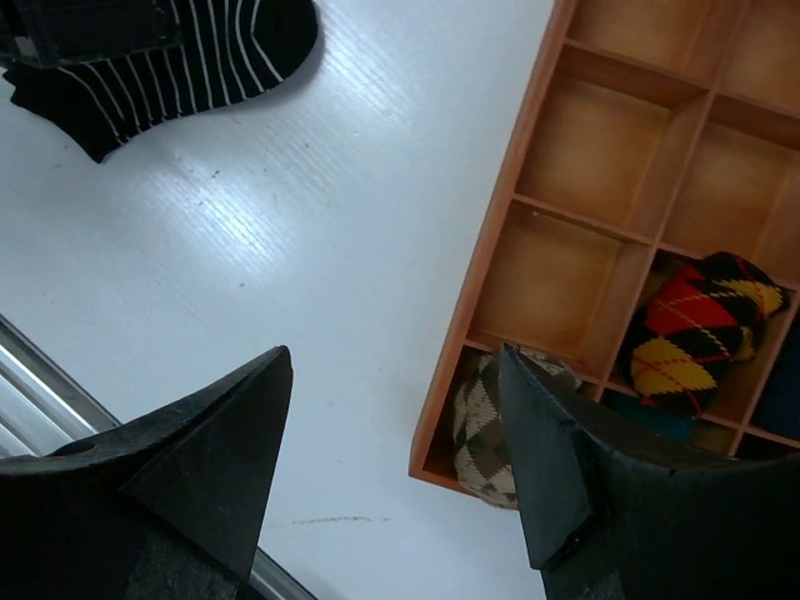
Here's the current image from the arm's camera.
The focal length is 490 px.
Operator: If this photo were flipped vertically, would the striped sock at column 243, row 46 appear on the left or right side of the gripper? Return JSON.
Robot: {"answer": "left"}
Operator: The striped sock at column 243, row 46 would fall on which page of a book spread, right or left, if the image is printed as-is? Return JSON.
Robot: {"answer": "left"}
